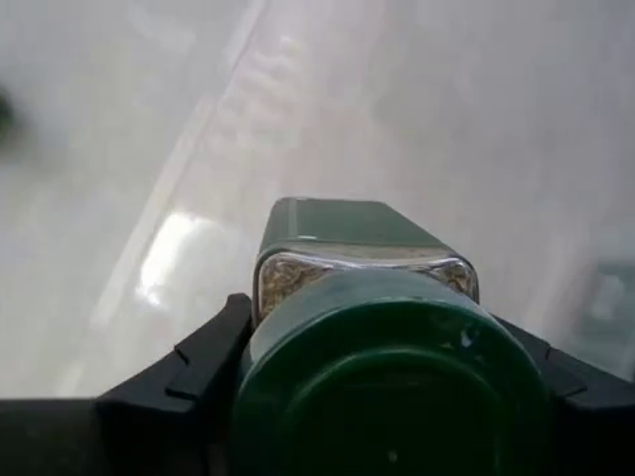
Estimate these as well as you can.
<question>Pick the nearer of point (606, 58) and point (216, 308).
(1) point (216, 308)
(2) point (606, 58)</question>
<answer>1</answer>
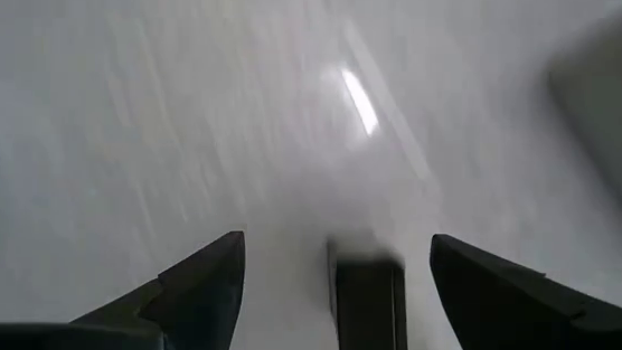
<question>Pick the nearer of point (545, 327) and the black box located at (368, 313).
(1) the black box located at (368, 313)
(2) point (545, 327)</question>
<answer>2</answer>
